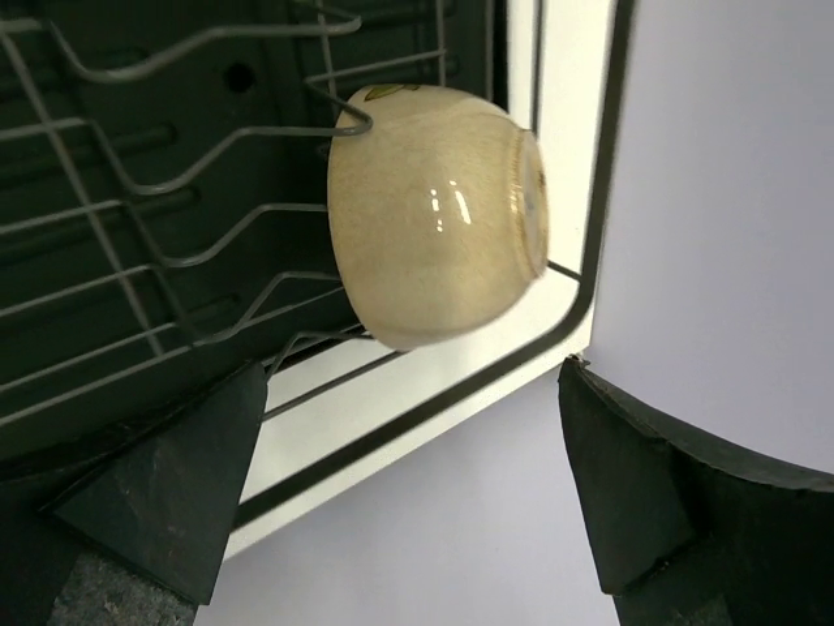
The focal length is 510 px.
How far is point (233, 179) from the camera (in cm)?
22.9
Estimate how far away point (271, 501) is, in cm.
39.2
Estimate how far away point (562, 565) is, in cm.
43.1
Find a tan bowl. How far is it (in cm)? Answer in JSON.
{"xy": [438, 196], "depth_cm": 17.5}
